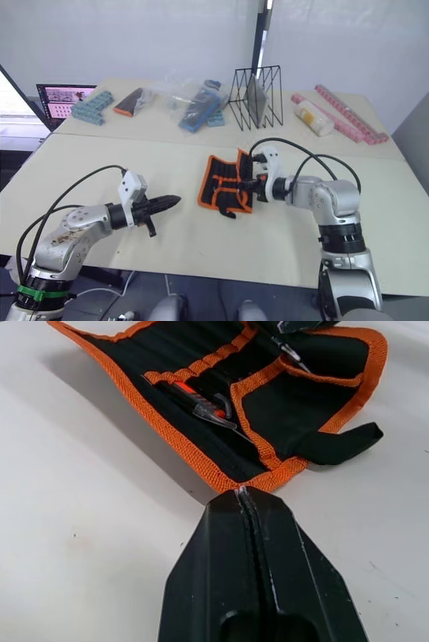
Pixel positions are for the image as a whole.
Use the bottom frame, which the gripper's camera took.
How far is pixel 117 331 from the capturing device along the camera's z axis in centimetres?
26.0

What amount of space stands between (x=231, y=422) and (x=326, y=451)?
0.05 meters

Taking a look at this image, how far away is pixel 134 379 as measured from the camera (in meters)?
0.20

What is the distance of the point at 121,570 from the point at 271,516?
8.6cm

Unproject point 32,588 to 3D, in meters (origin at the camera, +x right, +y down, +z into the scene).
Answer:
(-0.066, 0.039, 0.132)

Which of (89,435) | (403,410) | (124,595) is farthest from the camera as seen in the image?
(403,410)

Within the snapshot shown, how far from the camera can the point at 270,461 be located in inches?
7.40

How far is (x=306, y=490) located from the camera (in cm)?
18.4

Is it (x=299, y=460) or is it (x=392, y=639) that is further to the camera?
(x=299, y=460)

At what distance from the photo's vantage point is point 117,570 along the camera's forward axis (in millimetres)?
142

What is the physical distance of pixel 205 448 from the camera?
0.579ft

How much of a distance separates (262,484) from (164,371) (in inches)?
3.92

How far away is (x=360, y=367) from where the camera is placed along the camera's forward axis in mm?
215

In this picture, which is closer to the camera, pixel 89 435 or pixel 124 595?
pixel 124 595

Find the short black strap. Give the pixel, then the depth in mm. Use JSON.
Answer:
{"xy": [341, 444], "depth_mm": 198}

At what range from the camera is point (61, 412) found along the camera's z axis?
19.7 cm

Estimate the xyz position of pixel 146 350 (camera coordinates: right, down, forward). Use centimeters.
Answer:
(-4.5, -8.7, 23.6)

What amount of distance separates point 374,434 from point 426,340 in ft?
0.62
